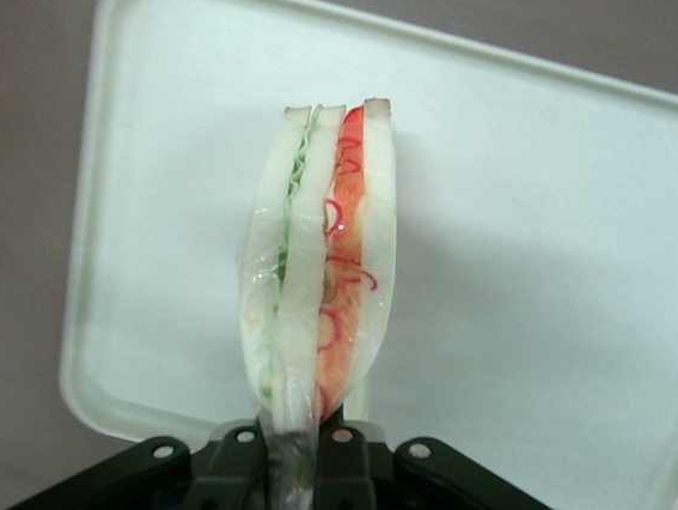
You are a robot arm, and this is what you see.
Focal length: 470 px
Q1. depth from camera for the tray seen at <531, 198>
(in cm) Format: JSON
A1. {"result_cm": 24.6}

Q2. How far does the camera sit from the sandwich seen at <321, 269>? (in cm) Format: JSON
A2. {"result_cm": 12.9}

Q3. Please determine how far apart pixel <248, 145> and pixel <596, 180> are. (in cm) Format: JSON
A3. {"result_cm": 18.5}

Q4. Estimate how far the tray seen at <531, 198> lies from the sandwich seen at <321, 269> in the physical scene. (in cm) Format: JSON
A4. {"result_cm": 16.3}

Q5. Quick one: depth of pixel <359, 99>? (in cm) Format: JSON
A5. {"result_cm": 23.9}

Q6. How far is pixel <359, 99> located from pixel <537, 6>? (in cm) Format: JSON
A6. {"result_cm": 9.7}

Q7. If I'm looking through this camera, how far away is pixel <537, 6>? (in cm) Format: JSON
A7. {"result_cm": 22.3}

Q8. what depth is pixel <260, 348> at
(in cm) Format: JSON
A8. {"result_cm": 12.7}

